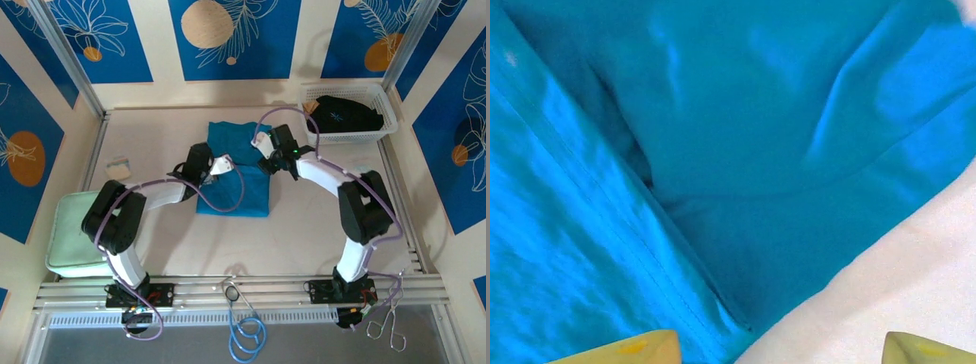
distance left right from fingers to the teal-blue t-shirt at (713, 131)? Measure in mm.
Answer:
35 to the left
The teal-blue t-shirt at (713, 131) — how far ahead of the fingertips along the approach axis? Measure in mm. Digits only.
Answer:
117
